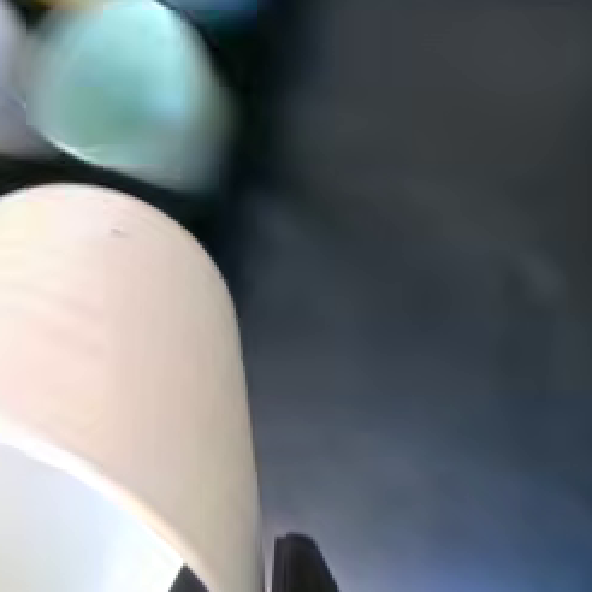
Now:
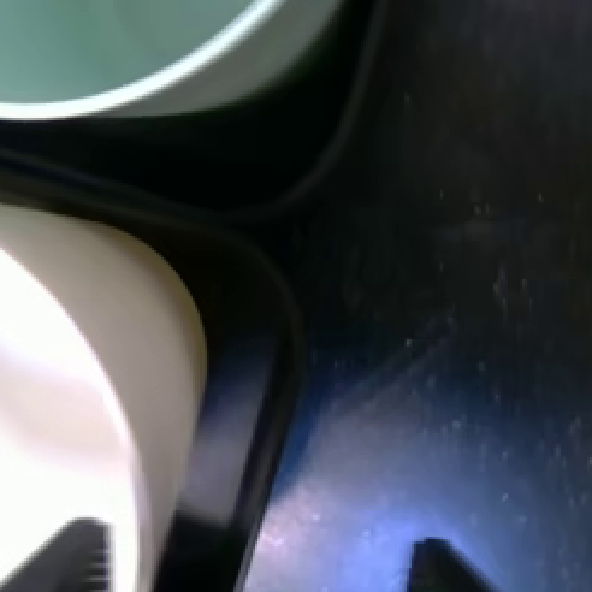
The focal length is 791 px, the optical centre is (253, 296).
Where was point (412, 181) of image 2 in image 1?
[226, 204]
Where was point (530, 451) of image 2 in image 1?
[274, 314]
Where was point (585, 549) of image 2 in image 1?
[297, 356]
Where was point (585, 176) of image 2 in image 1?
[292, 198]
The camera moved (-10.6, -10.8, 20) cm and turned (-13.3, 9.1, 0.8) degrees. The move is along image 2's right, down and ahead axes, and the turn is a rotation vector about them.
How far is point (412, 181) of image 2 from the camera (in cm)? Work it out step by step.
Same point in image 1: (226, 204)
Lens distortion: small
Corrected for the turn = (226, 204) rotated by (13.3, -9.1, -0.8) degrees = (90, 6)
Disparity in x = 90 − 412 = -322 px
Pixels from centre = 90 − 253 = -163 px
Depth = (focal length × move right − pixels from centre × move ahead) / disparity = (791 × (-10.6) − (-163) × 20) / (-322) = (-8384.6 − (-3260)) / (-322) = -5124.6 / (-322) = 15.9 cm
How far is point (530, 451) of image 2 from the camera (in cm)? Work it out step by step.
Same point in image 1: (274, 314)
Lens distortion: small
Corrected for the turn = (274, 314) rotated by (13.3, -9.1, -0.8) degrees = (145, 127)
Disparity in x = 145 − 530 = -385 px
Pixels from centre = 145 − 253 = -108 px
Depth = (focal length × move right − pixels from centre × move ahead) / disparity = (791 × (-10.6) − (-108) × 20) / (-385) = (-8384.6 − (-2160)) / (-385) = -6224.6 / (-385) = 16.2 cm
